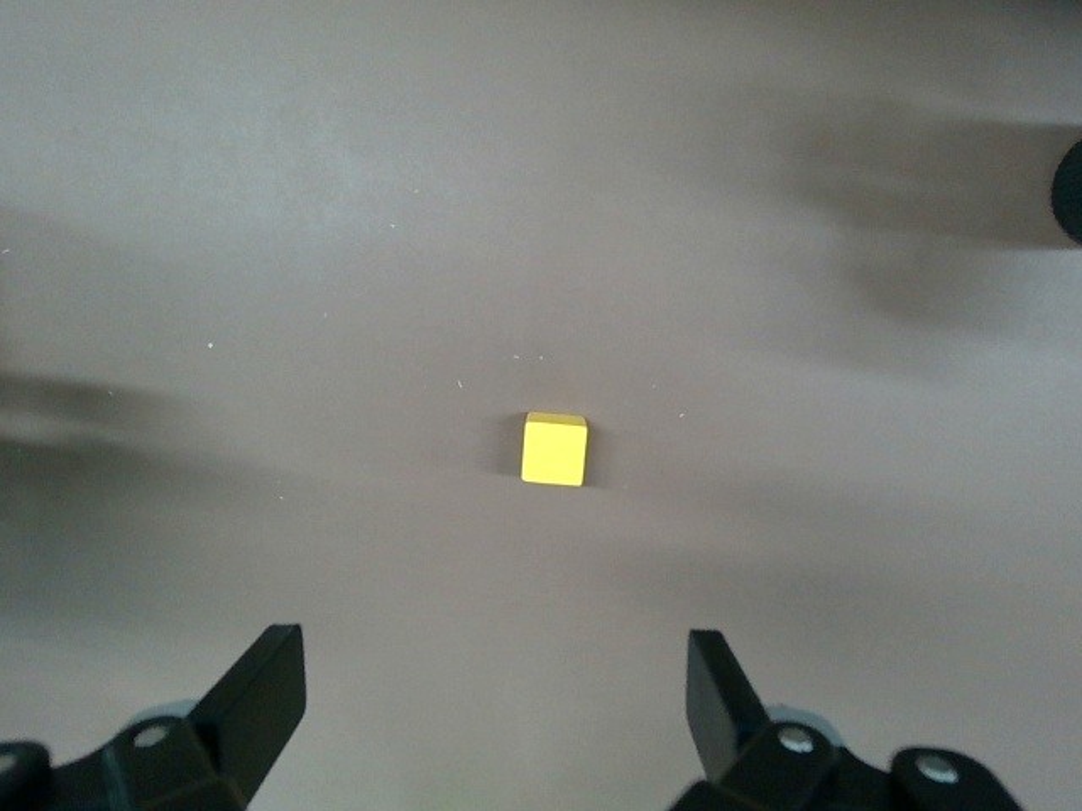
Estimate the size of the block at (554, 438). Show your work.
Real size ≈ 5.7 cm
Edge pixels: (551, 483), (557, 414)
Size in pixels = √((557 − 551)² + (483 − 414)²) = 69 px
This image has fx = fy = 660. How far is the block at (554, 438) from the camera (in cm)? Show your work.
Distance from the camera = focal length × real size / size in pixels = 660 × 5.7 / 69 = 54.5 cm
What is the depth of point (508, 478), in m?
0.58
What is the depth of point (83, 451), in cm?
58.5
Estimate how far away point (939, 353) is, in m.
0.55
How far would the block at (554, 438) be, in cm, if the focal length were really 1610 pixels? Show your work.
Distance from the camera = focal length × real size / size in pixels = 1610 × 5.7 / 69 = 133.0 cm
